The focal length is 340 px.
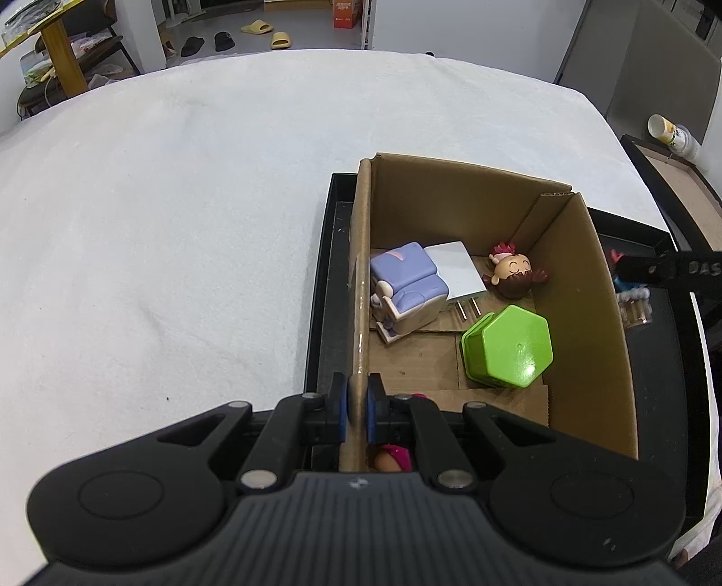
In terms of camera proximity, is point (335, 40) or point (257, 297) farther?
point (335, 40)

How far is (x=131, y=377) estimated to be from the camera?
0.203 metres

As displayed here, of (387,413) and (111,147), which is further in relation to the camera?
(111,147)

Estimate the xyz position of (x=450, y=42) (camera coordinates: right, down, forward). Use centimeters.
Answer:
(38.8, -104.4, 102.4)

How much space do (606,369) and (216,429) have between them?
184 millimetres

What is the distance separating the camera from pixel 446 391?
0.629ft

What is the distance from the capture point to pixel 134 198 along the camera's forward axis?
0.281 meters

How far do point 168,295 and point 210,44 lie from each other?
1890mm

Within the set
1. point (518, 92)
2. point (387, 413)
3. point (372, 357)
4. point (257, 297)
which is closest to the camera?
point (387, 413)

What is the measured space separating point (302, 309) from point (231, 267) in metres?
0.069

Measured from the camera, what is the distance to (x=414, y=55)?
17.06 inches

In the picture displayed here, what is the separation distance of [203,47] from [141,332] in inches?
75.29

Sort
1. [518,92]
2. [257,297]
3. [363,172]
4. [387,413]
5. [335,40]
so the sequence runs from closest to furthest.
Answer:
[387,413] < [363,172] < [257,297] < [518,92] < [335,40]

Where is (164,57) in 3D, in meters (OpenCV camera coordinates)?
(-0.957, -1.221, 1.145)

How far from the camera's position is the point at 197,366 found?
210 mm

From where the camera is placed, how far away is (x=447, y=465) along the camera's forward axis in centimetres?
6.2

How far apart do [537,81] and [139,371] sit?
2.253 feet

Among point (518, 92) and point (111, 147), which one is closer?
point (111, 147)

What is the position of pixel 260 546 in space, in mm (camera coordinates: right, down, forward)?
(-15, 38, 40)

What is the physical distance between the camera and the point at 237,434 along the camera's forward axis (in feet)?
0.262

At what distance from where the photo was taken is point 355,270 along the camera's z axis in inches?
5.56

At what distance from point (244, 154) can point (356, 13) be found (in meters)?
1.758

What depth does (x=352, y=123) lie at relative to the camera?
334 mm
